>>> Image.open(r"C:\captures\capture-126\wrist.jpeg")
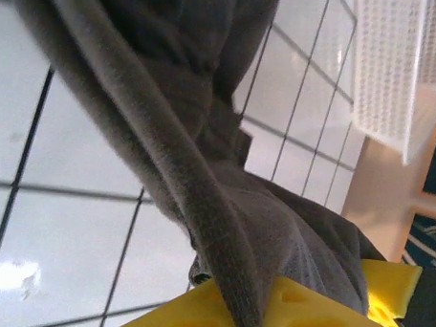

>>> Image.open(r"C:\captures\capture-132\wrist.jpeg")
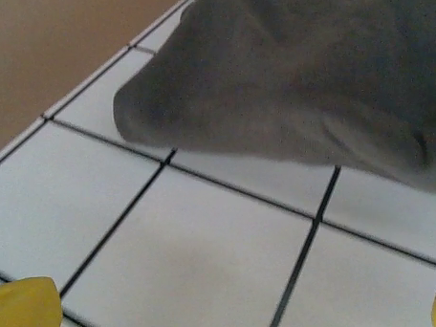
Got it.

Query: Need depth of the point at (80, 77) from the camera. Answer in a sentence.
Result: Its depth is about 345 millimeters.
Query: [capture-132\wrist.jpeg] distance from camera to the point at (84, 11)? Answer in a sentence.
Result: It's about 342 millimeters away.
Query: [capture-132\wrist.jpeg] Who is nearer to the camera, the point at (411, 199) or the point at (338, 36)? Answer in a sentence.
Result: I'd say the point at (411, 199).
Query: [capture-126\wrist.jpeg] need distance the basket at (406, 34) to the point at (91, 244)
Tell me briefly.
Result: Close to 446 millimeters.
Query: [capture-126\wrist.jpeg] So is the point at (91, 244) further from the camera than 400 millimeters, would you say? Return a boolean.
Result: False
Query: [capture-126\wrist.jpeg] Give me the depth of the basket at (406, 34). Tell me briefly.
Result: Roughly 472 millimeters from the viewpoint.
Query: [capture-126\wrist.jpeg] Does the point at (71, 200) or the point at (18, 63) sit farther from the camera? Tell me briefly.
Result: Looks like the point at (71, 200).
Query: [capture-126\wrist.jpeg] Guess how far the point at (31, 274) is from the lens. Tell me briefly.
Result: Roughly 258 millimeters from the viewpoint.
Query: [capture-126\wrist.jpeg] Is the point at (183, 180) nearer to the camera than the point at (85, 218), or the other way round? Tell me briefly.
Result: Closer: the point at (183, 180)
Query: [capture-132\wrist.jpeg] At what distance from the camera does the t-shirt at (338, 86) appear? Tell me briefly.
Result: 207 millimeters from the camera.
